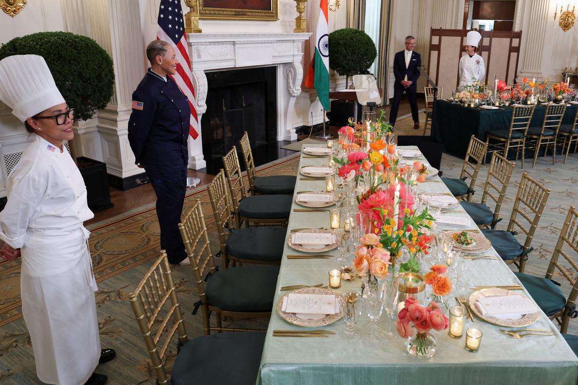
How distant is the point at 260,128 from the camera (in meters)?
7.73

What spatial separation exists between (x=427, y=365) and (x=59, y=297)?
1687 millimetres

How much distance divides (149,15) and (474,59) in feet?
19.6

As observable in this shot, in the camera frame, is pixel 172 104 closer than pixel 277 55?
Yes

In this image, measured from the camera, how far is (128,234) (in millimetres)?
4392

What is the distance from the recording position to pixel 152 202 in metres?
5.18

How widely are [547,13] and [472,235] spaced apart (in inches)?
403

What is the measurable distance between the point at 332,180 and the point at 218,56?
3579 millimetres

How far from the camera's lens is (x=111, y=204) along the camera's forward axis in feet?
16.6

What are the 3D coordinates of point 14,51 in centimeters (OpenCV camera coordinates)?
(-243, -125, 417)

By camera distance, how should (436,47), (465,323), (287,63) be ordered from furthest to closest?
(436,47) > (287,63) > (465,323)

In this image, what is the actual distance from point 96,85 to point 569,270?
4.51m

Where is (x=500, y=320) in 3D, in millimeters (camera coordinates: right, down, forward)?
(833, 504, 1829)

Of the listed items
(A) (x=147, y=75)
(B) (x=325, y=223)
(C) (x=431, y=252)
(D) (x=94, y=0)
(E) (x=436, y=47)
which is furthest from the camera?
(E) (x=436, y=47)

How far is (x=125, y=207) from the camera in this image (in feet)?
16.6

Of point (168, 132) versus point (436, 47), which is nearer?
point (168, 132)

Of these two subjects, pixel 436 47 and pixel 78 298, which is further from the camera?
pixel 436 47

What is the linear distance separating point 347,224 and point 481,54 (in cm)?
980

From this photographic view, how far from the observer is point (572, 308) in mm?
2446

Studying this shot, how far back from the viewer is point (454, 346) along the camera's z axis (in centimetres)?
170

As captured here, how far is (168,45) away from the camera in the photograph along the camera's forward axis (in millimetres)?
3432

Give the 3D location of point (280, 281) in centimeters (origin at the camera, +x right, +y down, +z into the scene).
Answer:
(-4, 41, 216)

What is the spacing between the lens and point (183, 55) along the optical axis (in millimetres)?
5322
